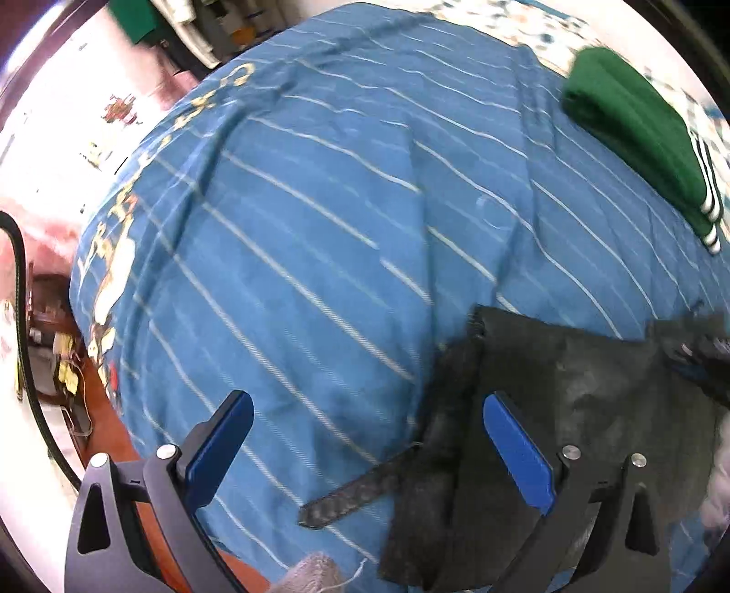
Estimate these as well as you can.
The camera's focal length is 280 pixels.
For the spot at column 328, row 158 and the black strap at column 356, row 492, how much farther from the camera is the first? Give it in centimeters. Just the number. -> 7.7
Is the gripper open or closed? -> It is open.
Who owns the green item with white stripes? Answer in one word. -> Unknown
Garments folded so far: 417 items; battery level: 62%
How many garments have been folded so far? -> 417 items.
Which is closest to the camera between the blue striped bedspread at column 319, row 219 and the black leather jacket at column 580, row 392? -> black leather jacket
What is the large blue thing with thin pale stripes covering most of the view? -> A striped bedspread.
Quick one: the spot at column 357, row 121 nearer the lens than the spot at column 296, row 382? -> No.
